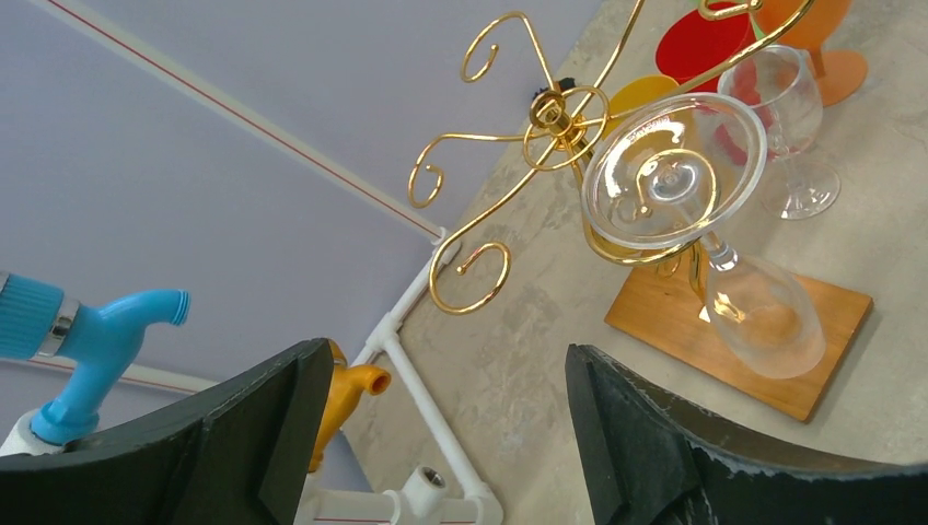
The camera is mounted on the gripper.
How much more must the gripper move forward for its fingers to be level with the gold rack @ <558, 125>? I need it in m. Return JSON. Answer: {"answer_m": 0.152}
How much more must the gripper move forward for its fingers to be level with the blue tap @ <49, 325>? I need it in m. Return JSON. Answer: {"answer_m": 0.045}
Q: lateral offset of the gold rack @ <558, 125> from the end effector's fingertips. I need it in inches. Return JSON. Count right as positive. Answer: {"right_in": 2.3}
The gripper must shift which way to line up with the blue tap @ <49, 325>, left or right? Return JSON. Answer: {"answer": "left"}
